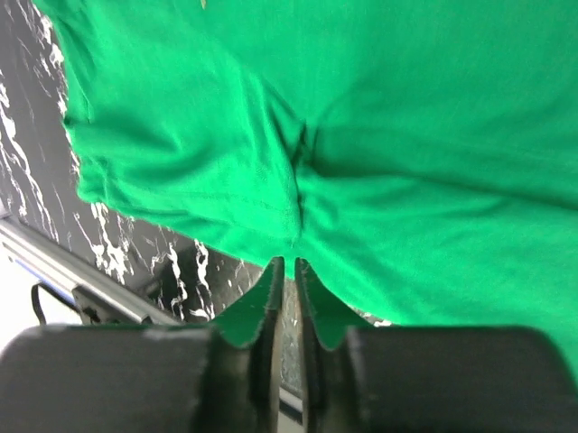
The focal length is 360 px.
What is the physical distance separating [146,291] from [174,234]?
106 mm

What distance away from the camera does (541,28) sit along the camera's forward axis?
119 millimetres

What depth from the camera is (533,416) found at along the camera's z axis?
1.16 inches

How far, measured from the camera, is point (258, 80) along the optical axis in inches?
7.21

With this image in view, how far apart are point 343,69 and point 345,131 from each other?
0.028m

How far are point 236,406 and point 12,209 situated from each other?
0.564m

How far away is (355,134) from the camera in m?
0.171

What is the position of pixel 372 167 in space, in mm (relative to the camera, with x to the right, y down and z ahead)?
(39, -26, 173)

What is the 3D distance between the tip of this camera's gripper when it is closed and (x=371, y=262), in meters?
0.065

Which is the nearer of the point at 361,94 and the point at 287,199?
the point at 361,94

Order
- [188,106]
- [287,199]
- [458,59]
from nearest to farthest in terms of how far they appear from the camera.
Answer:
[458,59] < [287,199] < [188,106]

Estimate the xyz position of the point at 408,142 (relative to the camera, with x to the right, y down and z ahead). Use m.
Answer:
(0.052, -0.035, 0.159)

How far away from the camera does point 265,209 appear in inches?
8.21

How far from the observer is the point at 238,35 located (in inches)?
7.19

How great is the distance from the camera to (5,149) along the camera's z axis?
406 millimetres

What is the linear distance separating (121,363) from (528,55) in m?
0.152

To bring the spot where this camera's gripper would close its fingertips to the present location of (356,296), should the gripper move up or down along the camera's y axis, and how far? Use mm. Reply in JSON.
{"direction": "down", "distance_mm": 26}

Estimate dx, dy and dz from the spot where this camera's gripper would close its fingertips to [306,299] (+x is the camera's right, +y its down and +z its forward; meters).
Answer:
(0.006, 0.002, -0.052)

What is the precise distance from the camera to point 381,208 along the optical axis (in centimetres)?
17.9

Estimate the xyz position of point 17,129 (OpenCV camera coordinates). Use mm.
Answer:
(-292, -97, 371)

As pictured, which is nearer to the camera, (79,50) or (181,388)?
(181,388)

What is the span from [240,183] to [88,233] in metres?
0.263

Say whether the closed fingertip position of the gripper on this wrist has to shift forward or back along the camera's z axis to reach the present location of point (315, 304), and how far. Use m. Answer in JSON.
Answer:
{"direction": "back", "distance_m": 0.055}

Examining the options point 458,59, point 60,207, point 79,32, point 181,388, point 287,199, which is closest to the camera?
point 181,388

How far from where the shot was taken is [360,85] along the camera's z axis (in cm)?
15.9

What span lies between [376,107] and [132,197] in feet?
0.647

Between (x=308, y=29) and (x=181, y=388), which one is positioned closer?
(x=181, y=388)
